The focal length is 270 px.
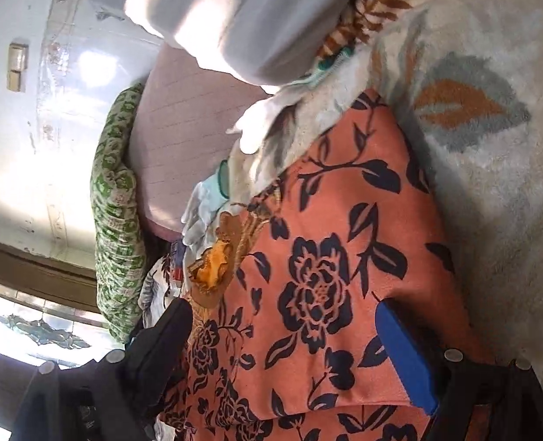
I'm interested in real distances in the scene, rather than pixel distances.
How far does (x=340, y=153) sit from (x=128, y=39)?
66.6 centimetres

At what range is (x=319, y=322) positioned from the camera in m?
0.153

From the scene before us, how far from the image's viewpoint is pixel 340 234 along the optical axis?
14.8cm

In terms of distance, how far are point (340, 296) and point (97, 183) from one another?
1.639 ft

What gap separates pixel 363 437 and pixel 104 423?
0.127 metres

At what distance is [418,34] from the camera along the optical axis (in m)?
0.123

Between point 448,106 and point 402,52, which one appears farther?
point 402,52

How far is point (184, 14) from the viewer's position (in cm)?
18.1

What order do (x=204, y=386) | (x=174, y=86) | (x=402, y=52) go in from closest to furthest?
(x=402, y=52) < (x=204, y=386) < (x=174, y=86)

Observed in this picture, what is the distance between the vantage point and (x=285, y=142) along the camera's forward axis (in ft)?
0.891

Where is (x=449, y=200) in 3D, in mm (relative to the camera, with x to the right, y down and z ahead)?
(85, -10, 108)

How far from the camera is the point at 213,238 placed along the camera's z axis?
0.399m

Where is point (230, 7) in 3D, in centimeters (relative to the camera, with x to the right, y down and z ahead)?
(-3.4, -16.6, 16.0)

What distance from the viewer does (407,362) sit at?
7.5 centimetres

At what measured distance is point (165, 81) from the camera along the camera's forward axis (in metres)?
0.369

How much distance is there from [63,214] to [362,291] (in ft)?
4.391

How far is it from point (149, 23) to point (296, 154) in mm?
219

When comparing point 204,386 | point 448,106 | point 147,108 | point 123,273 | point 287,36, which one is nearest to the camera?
point 448,106

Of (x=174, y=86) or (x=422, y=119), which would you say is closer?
(x=422, y=119)

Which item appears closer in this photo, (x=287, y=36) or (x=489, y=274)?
(x=489, y=274)

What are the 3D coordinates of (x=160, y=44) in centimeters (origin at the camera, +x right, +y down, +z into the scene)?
(-27.9, -43.7, 52.2)

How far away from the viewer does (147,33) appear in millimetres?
491

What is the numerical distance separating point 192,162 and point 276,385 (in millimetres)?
366
